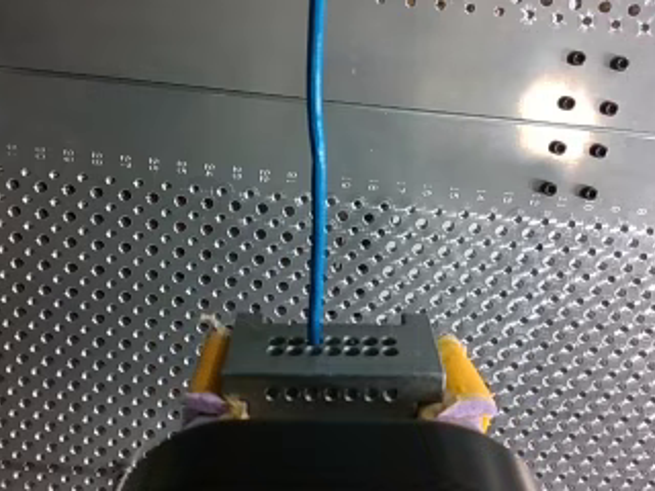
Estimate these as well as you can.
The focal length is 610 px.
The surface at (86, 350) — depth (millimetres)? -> roughly 489 millimetres
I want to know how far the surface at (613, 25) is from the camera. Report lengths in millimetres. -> roughly 422 millimetres
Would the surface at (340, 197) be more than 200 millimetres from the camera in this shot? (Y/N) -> Y
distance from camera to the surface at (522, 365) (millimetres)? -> roughly 493 millimetres
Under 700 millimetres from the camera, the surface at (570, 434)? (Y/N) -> Y
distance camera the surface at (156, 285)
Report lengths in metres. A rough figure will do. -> roughly 0.47 metres
